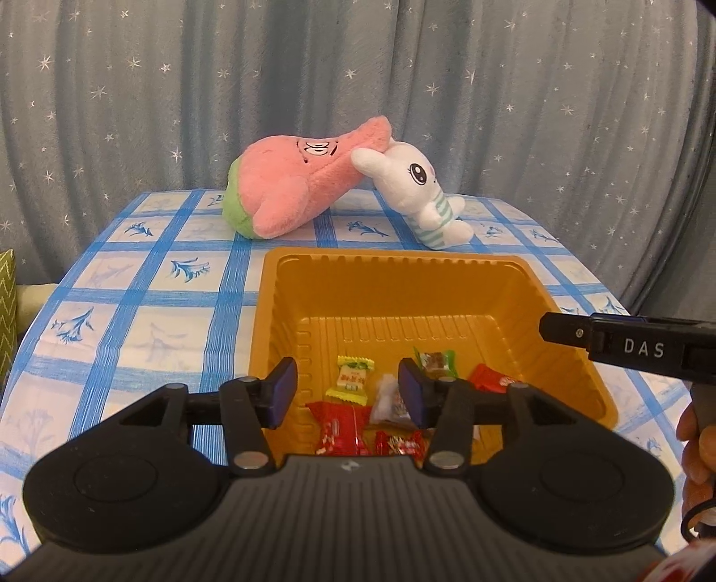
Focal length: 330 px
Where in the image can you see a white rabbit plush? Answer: column 416, row 188
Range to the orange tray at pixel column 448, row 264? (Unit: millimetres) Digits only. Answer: 317
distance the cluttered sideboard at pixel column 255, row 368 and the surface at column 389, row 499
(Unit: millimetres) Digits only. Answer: cluttered sideboard not visible
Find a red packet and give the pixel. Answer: column 340, row 432
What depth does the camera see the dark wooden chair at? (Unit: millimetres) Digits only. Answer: not in the image
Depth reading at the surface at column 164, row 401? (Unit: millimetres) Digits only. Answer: 82
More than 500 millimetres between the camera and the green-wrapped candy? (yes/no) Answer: no
